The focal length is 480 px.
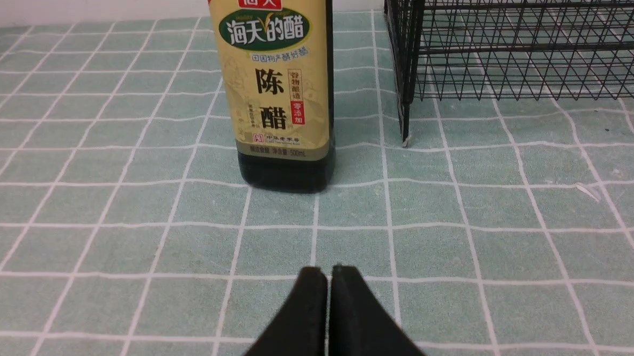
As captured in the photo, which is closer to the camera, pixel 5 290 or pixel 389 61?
pixel 5 290

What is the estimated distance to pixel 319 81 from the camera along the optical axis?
0.271m

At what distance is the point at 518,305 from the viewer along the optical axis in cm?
26.0

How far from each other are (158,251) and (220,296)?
0.179 ft

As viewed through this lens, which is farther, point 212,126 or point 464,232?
point 212,126

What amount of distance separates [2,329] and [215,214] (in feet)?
0.427

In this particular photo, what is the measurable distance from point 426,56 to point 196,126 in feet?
0.745

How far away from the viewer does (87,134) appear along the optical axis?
0.395 metres

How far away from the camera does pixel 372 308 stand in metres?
0.093

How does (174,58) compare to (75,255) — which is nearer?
(75,255)

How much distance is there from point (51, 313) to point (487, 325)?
0.233m

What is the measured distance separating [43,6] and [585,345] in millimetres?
608

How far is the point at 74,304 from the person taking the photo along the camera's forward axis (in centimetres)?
26.9

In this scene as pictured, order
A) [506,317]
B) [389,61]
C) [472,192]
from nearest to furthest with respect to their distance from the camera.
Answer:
[506,317], [472,192], [389,61]

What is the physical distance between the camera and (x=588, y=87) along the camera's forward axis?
1.370 ft

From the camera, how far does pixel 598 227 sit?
30.0 cm

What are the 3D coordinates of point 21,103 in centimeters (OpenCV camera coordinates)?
(-26.3, -6.7, 43.5)

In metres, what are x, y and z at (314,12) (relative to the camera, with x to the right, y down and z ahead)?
(-0.001, -0.082, 0.241)

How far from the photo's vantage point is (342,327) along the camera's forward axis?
0.090 meters

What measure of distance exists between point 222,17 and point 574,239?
0.239 metres

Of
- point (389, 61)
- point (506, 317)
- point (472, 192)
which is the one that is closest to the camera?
point (506, 317)

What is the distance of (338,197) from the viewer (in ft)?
1.076

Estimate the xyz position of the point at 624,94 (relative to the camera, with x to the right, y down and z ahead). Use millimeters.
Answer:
(258, -70, 410)
